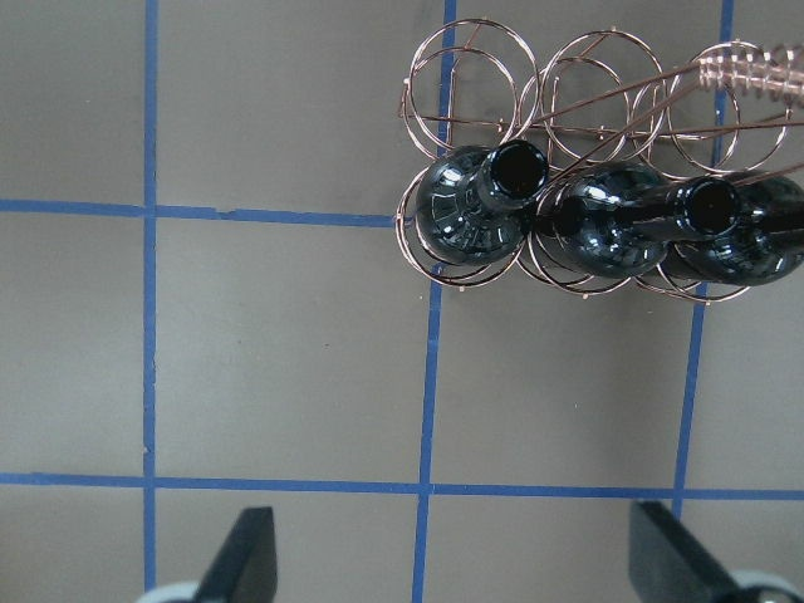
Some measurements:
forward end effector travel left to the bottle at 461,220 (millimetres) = 172
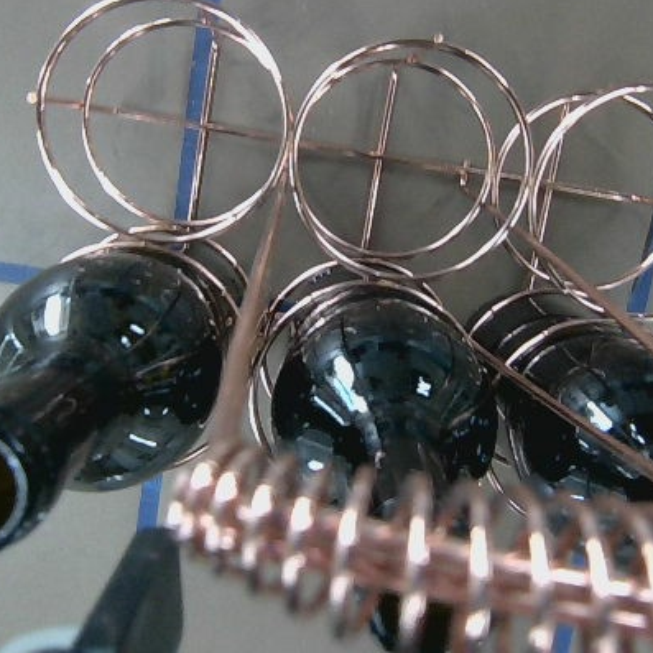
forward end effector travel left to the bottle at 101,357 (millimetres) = 34
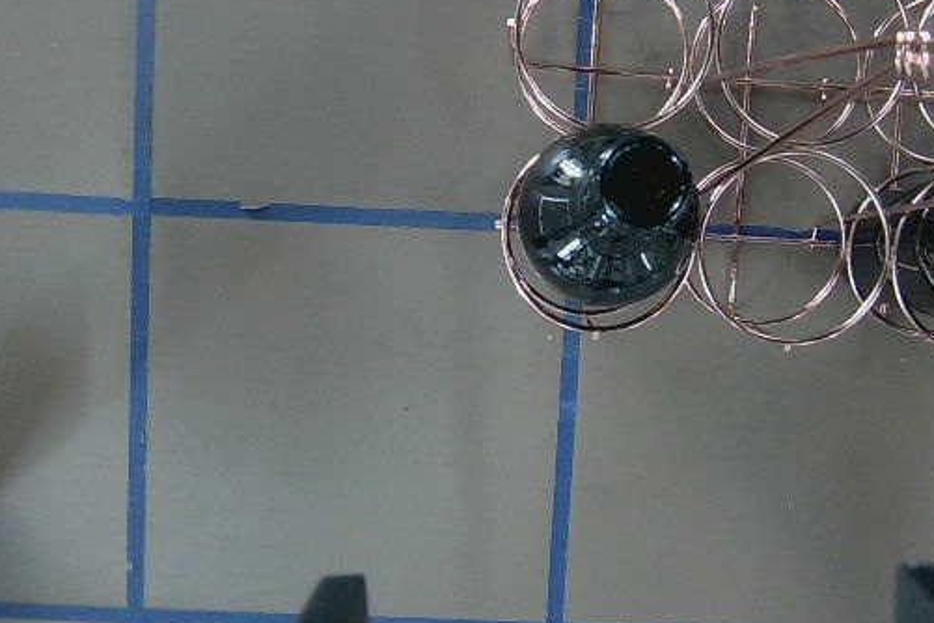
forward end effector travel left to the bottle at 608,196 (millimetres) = 82
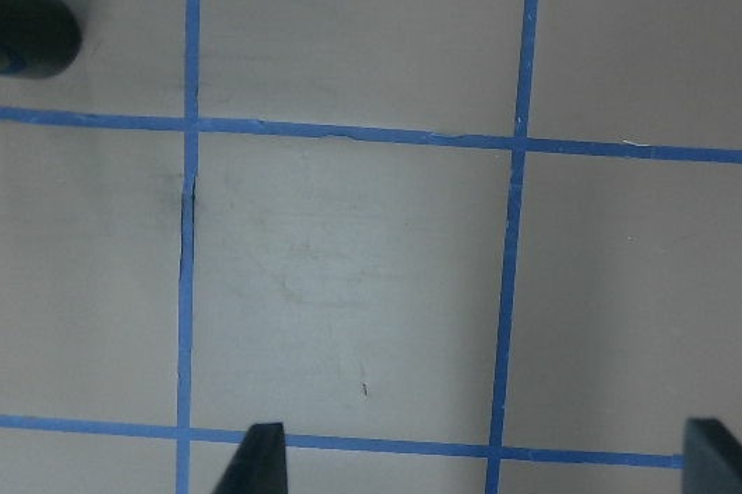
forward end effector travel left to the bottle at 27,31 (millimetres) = 271
